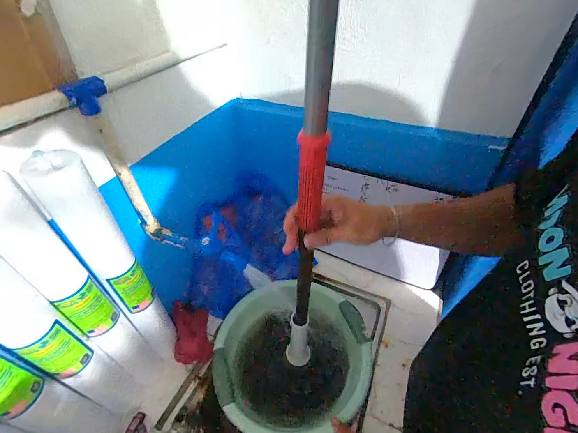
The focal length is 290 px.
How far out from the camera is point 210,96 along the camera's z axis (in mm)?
709

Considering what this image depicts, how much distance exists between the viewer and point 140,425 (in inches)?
21.61

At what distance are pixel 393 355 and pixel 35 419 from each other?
636 millimetres

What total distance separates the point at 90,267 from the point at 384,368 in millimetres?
592

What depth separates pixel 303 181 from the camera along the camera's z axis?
0.356 m

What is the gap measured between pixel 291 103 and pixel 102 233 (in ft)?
1.523

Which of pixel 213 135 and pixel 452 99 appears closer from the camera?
pixel 452 99

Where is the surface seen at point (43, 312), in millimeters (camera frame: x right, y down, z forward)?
(-326, 128, 379)

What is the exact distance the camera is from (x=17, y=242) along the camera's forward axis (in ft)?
1.107

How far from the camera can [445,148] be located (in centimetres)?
54.9

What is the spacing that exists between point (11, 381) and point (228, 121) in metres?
0.553

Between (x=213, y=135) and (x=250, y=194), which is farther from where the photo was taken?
(x=250, y=194)

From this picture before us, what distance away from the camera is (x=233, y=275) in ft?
2.390

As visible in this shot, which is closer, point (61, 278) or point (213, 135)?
point (61, 278)

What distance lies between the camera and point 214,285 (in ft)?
2.361

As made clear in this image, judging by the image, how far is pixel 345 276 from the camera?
0.800m

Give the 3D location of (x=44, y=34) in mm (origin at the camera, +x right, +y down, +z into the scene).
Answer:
(-289, -215, 338)

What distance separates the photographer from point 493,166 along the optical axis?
0.520 metres

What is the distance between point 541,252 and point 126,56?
58.5 cm

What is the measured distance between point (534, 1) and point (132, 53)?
57.7cm

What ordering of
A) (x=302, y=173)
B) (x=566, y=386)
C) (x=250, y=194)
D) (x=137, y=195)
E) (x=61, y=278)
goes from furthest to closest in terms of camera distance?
(x=250, y=194) → (x=137, y=195) → (x=61, y=278) → (x=302, y=173) → (x=566, y=386)

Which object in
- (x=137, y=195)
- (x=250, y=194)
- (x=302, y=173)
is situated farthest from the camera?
(x=250, y=194)

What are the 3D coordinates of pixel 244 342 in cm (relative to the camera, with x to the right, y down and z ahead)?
(-10.4, 29.8, 67.4)
